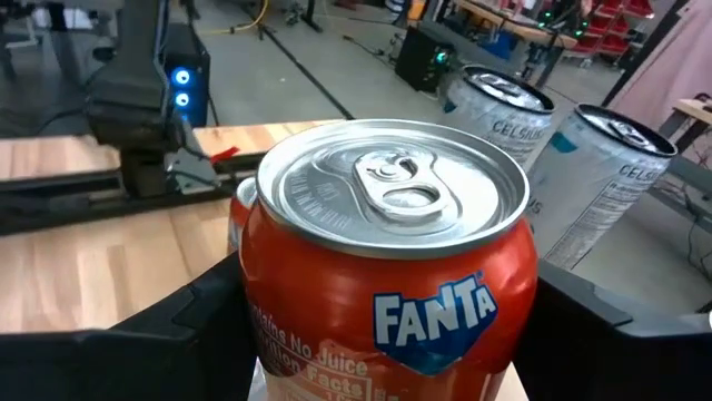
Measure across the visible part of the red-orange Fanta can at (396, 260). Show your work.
Actual size ≈ 6.3 cm
Endpoints: (239, 260), (536, 260)
Apparent size = 536 − 239 = 297 px
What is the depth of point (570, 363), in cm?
7.0
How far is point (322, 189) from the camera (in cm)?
7.5
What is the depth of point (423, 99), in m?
3.167
